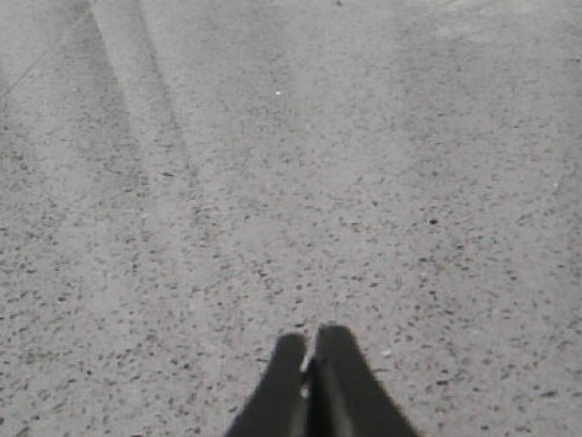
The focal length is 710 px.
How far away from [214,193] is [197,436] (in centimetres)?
13.1

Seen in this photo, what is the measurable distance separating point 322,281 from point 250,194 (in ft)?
0.23

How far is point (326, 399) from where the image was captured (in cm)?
9.1

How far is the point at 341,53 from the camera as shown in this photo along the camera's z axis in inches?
17.36

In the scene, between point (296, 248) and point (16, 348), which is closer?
point (16, 348)

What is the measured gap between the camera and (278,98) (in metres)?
0.39

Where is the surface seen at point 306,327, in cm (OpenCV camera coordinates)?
(0.5, 3.5, 23.1)

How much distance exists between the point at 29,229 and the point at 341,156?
0.450 ft

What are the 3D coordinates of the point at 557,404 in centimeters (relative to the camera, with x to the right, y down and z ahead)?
(7.2, 5.0, 19.4)

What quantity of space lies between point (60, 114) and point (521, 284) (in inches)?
10.97

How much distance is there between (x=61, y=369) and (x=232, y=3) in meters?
0.40

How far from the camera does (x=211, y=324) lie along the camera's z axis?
0.24 m

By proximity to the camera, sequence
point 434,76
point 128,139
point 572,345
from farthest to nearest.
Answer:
point 434,76
point 128,139
point 572,345

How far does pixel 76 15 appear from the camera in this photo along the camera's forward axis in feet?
1.89

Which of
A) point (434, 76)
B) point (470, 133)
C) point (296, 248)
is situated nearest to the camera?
point (296, 248)

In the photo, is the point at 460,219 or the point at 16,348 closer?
the point at 16,348

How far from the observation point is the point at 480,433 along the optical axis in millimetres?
189

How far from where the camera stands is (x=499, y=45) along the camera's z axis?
0.42 m

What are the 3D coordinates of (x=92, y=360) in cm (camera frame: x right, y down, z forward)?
(-6.2, 4.4, 23.0)

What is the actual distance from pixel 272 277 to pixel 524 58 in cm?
22.7

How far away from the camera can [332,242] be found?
268 millimetres

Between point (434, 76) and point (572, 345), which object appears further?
point (434, 76)

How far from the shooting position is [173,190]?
12.48 inches
